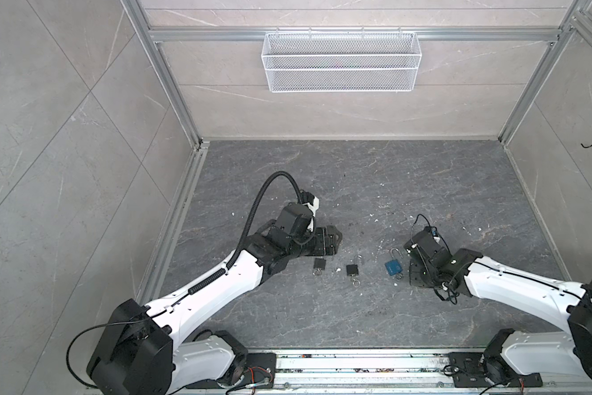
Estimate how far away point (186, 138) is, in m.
1.225
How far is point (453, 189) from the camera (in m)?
1.089
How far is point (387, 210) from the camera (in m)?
1.035
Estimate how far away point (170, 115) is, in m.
1.118
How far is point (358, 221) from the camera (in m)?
1.008
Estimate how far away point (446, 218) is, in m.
1.021
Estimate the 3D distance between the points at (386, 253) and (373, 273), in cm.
7.4
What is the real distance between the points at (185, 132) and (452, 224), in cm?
98.9
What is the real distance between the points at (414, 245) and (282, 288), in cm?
39.6
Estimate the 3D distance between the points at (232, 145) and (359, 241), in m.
0.608
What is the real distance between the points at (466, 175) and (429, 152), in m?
0.156
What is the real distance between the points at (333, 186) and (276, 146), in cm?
28.1
